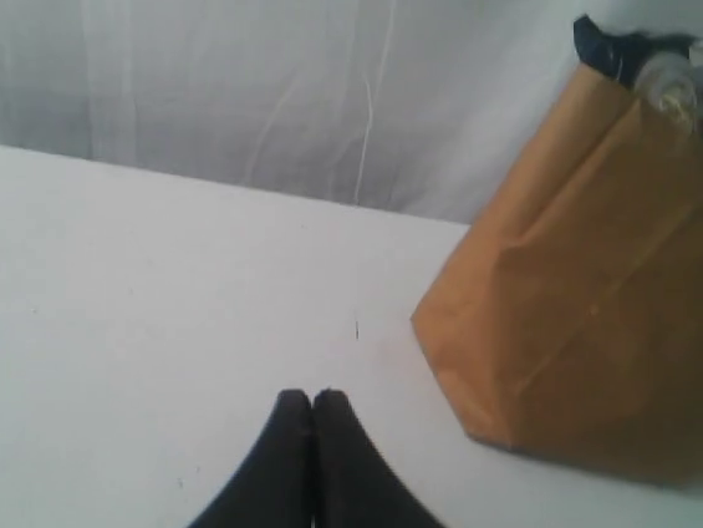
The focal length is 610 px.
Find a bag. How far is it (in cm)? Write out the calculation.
Location: (558, 324)
Edges: (557, 103), (557, 460)
Apparent span = 460 − 103 = 357 px
True span ≈ 25.1 cm
Depth = focal length × true span / apparent span = 610 × 25.1 / 357 = 42.9 cm
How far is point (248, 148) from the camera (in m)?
0.825
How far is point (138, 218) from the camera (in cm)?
65.7
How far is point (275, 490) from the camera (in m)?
0.081
